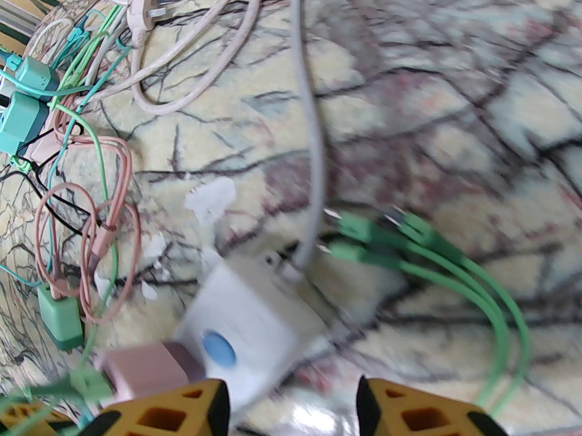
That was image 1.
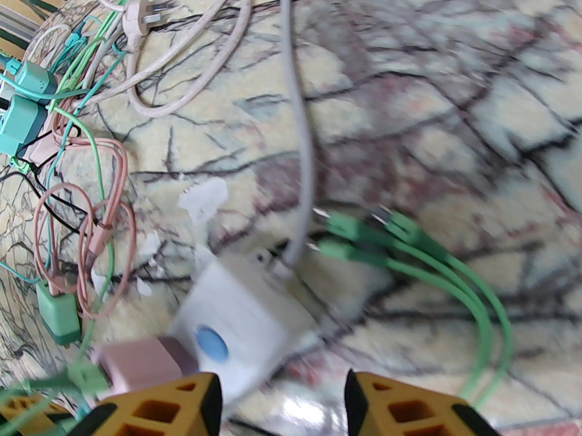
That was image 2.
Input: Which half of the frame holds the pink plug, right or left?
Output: left
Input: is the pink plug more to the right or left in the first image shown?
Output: left
